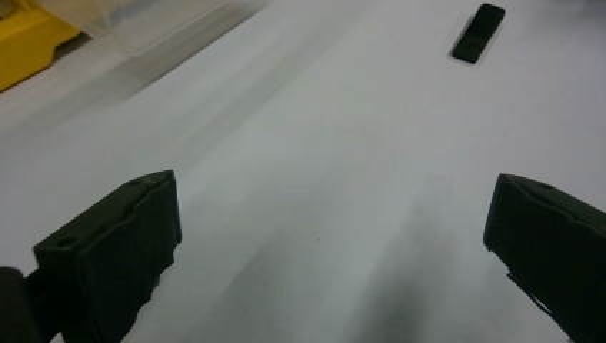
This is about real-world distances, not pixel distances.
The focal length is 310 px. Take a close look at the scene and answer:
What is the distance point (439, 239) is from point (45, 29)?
0.24 meters

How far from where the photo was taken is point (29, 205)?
0.440 feet

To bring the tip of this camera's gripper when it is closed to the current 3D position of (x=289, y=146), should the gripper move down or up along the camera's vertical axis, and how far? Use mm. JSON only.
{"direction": "up", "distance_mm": 20}

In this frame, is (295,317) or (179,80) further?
(179,80)

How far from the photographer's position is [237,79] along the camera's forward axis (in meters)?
0.18

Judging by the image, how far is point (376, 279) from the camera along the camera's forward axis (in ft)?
0.40

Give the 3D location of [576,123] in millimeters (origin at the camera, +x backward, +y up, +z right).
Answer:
(-172, 27, 153)

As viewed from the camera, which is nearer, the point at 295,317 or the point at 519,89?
the point at 295,317

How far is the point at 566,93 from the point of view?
0.608 ft

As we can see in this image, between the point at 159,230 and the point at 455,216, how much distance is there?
120mm

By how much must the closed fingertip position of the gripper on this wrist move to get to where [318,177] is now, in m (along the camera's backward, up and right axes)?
(-0.033, 0.005, -0.003)

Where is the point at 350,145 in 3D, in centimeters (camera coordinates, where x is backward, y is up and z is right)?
(-15.8, 1.4, 2.4)

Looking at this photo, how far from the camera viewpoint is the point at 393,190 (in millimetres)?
144

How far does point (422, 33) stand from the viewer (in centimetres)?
21.5

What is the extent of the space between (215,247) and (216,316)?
1.03 inches

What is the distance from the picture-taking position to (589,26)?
22.7 cm

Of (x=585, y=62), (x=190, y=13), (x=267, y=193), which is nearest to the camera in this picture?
(x=267, y=193)

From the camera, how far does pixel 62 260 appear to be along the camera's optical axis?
0.182ft

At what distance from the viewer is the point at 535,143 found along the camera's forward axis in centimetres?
16.3

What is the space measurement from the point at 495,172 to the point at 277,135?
4.31 inches

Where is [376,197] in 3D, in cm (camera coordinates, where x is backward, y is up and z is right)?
(-14.2, -1.2, 3.3)

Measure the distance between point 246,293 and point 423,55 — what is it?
180 millimetres

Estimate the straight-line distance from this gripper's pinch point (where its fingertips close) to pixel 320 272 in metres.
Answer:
0.03

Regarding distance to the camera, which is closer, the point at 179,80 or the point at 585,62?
the point at 179,80

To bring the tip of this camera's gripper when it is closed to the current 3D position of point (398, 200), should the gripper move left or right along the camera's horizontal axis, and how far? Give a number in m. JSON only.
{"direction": "right", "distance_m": 0.034}

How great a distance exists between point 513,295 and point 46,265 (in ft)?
0.48

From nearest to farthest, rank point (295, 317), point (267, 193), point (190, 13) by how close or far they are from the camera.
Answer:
point (295, 317), point (267, 193), point (190, 13)
